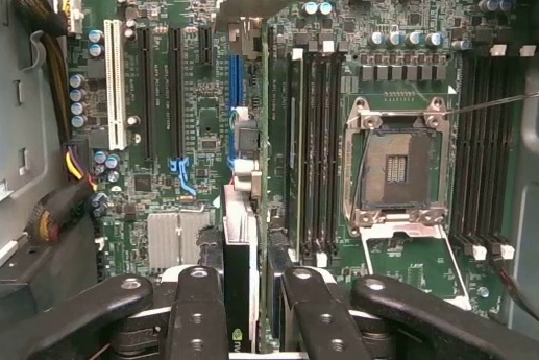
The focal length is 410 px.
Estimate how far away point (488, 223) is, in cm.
30.1
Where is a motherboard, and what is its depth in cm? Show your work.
Position in the image: (388, 181)
Edges: (72, 122), (517, 122)
Size in pixels = 517 - 72 = 445 px
Actual size ~ 31.7 cm
Depth = focal length * actual size / size in pixels = 410 * 31.7 / 445 = 29.2 cm
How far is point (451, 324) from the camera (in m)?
0.09
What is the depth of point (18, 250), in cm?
21.3
